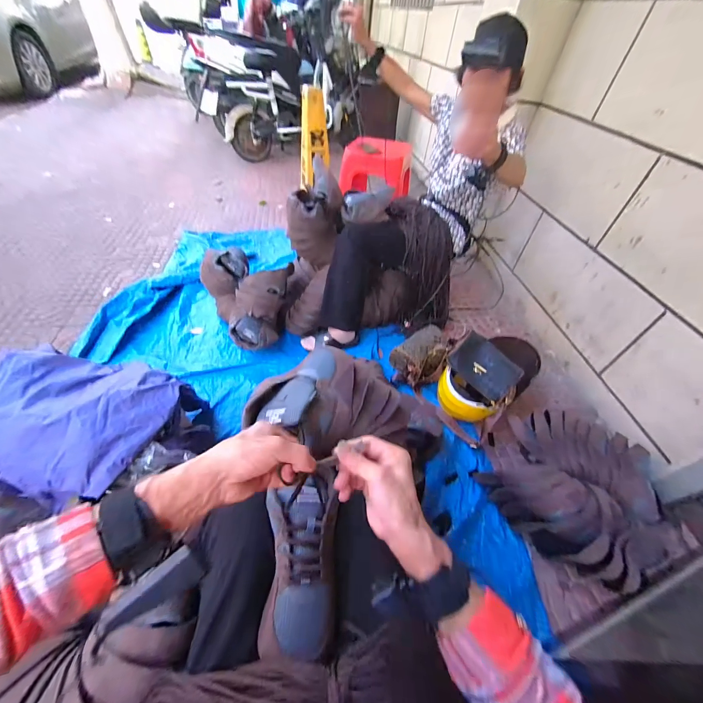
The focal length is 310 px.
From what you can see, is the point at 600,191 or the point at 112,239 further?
the point at 112,239

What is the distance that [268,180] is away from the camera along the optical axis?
253.6 centimetres

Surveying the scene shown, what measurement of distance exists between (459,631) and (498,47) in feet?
3.865

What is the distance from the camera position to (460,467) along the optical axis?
38.54 inches

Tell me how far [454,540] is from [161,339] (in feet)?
4.147

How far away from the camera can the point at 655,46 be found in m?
0.905

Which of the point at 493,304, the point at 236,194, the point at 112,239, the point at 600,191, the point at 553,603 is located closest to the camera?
the point at 553,603

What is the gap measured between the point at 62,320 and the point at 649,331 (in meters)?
2.168

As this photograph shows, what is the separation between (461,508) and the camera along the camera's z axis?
2.953 feet

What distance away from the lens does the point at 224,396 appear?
1117 mm

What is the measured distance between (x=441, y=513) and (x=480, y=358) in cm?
48.3

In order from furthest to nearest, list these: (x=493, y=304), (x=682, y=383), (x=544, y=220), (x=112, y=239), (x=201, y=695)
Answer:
(x=112, y=239) > (x=493, y=304) > (x=544, y=220) > (x=682, y=383) > (x=201, y=695)

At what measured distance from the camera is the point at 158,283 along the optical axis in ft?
4.714

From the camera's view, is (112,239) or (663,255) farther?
(112,239)

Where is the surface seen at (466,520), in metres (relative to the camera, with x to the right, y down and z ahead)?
(0.319, 0.469, 0.874)

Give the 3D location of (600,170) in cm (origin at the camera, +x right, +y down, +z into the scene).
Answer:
(86.1, -62.7, 108.6)

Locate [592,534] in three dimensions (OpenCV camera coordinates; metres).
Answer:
(0.566, 0.429, 0.736)

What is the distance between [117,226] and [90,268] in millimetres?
469

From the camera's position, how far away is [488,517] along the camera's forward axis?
35.45 inches

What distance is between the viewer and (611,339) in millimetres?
1088

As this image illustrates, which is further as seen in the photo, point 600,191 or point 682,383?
point 600,191

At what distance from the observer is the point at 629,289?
102.1 cm

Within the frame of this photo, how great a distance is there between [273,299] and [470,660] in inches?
41.24
